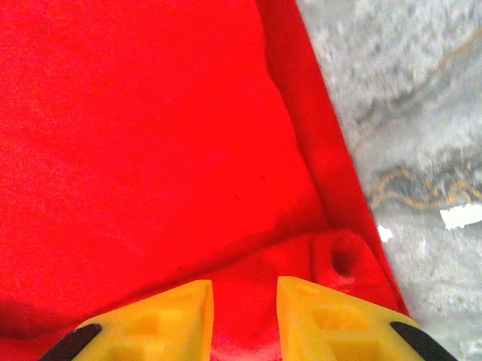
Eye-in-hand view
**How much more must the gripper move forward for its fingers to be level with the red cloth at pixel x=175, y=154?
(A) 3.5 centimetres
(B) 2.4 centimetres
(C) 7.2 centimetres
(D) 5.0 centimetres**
C

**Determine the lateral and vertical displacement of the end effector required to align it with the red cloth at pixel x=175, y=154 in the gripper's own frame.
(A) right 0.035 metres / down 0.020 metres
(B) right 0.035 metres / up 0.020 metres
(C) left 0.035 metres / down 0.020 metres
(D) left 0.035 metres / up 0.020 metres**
D

